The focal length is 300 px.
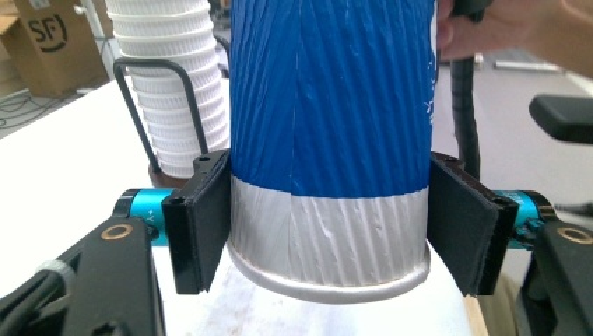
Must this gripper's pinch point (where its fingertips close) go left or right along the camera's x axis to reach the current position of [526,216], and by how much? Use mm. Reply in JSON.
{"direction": "right", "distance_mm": 49}

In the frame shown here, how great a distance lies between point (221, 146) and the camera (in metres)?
0.298

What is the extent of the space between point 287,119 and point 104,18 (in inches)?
93.28

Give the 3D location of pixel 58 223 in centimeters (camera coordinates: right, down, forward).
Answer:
(-21.4, 5.0, 27.1)

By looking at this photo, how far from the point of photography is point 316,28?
66mm

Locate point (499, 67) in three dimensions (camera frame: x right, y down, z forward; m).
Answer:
(1.578, -0.775, 2.339)

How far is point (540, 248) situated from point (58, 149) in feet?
1.536

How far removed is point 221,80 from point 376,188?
247mm

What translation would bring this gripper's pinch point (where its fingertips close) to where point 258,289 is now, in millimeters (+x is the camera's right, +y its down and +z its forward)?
(-37, 78, 100)

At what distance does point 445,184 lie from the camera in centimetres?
8.7

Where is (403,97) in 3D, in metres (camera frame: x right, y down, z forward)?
(0.025, -0.017, 0.072)

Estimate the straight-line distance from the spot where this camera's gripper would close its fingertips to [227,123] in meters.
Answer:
0.210

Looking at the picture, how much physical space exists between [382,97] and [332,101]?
1.2cm

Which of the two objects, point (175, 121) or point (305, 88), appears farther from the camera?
point (175, 121)

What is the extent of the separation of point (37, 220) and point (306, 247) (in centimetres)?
31.2

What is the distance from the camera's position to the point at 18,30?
1862 millimetres

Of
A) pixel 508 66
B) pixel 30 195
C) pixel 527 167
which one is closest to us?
pixel 30 195

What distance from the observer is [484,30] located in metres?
0.194

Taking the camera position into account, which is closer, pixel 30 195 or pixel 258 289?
pixel 258 289

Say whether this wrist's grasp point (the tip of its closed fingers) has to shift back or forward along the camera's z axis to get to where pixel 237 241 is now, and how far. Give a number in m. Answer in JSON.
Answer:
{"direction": "back", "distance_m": 0.024}

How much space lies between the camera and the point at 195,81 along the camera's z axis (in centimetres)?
25.0

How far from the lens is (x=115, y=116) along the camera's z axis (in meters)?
0.446

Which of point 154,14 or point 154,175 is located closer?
point 154,14

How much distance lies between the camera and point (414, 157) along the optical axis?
0.252 ft

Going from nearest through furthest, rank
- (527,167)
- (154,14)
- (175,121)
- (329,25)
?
(329,25)
(154,14)
(175,121)
(527,167)

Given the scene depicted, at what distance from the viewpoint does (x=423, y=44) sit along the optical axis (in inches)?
2.84

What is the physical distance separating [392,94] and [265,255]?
51 mm
